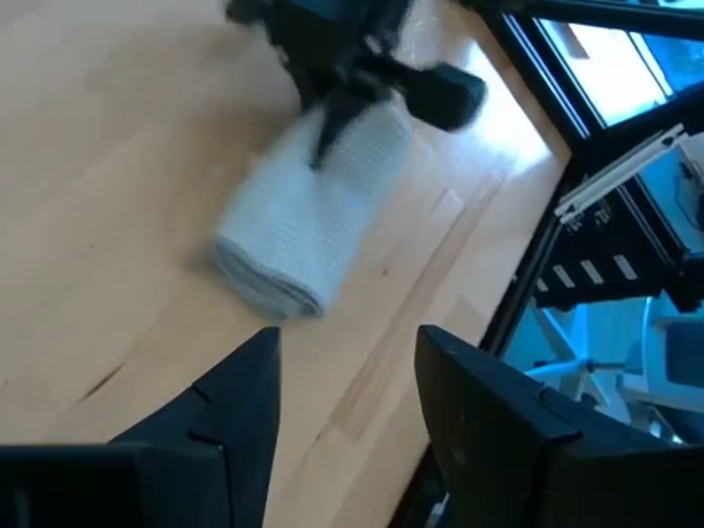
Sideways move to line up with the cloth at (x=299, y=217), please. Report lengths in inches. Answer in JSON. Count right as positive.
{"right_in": -0.4}
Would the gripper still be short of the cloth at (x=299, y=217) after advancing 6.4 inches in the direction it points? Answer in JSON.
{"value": true}
